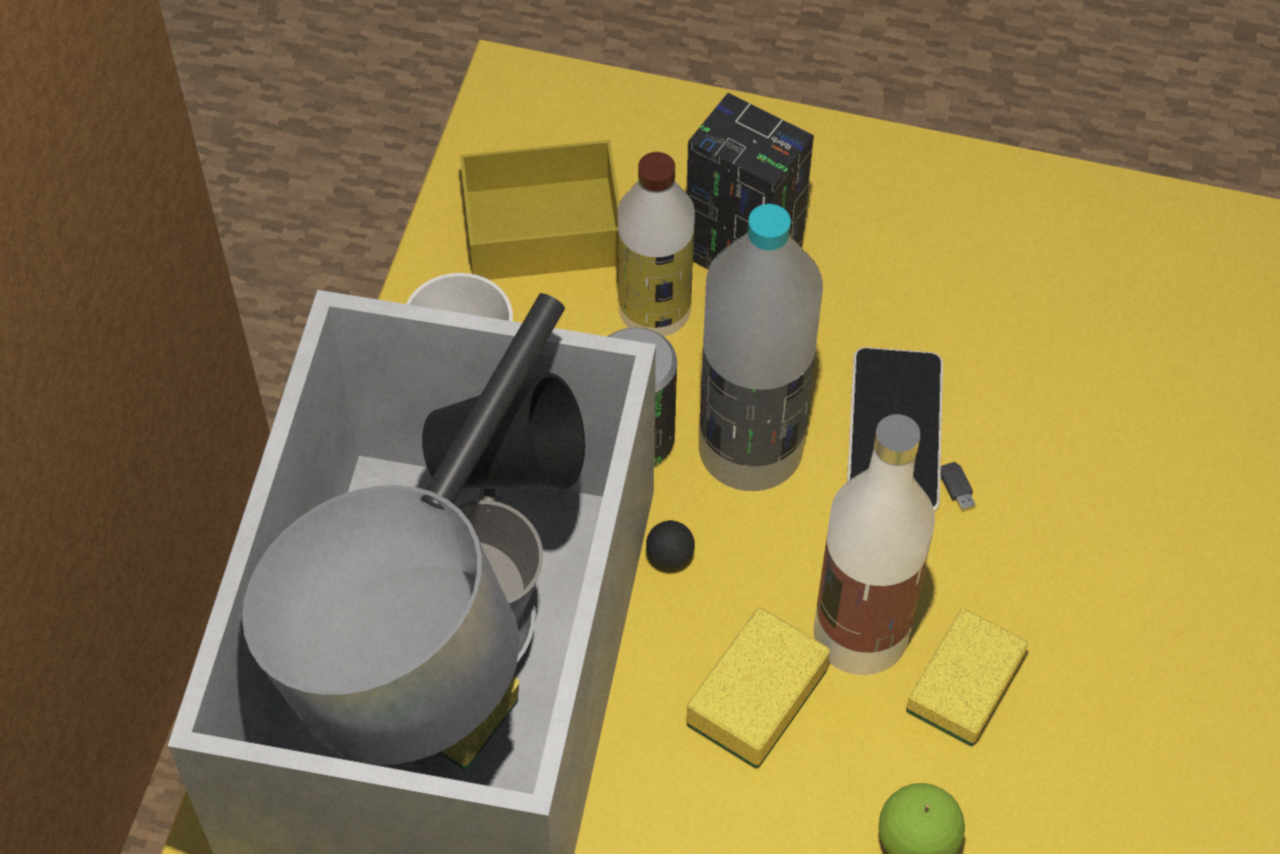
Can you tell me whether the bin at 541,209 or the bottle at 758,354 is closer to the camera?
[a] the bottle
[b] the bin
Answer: a
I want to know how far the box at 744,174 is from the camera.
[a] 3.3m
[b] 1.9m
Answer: b
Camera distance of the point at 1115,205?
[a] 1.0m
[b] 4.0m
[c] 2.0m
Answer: c
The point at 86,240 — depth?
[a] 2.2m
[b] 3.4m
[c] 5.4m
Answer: a
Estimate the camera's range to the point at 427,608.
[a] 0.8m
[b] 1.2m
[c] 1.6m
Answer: c
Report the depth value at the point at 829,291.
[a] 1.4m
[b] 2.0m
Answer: b
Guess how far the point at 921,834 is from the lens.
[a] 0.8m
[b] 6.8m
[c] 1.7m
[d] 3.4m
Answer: c
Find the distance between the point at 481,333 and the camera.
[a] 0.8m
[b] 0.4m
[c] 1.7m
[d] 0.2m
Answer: c
